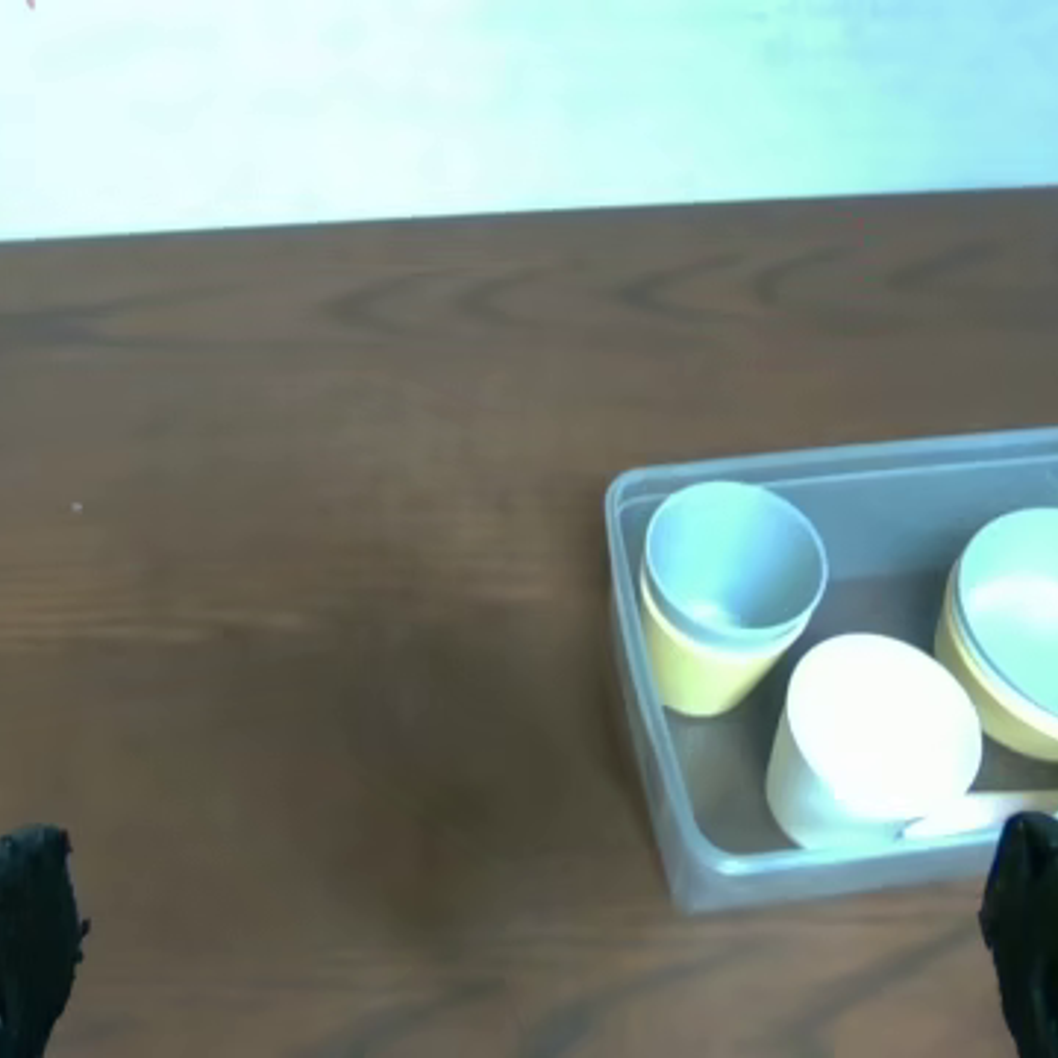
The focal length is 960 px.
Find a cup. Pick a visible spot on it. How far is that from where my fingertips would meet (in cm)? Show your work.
Where the fingertips would meet: pixel (503, 868), depth ≈ 9.5 cm
Cup: pixel (730, 545), depth ≈ 42.8 cm
Ahead = object depth − fingertip depth = 42.8 − 9.5 = 33.3 cm
Right of the fingertips ≈ 9.8 cm
Down from the fingertips ≈ -2.7 cm
Straight-line distance = √(ahead² + right² + down²) = √(33.3² + 9.8² + (-2.7)²) = 34.8 cm
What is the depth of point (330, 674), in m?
0.482
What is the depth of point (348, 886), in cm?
42.0
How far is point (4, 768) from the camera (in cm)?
45.0
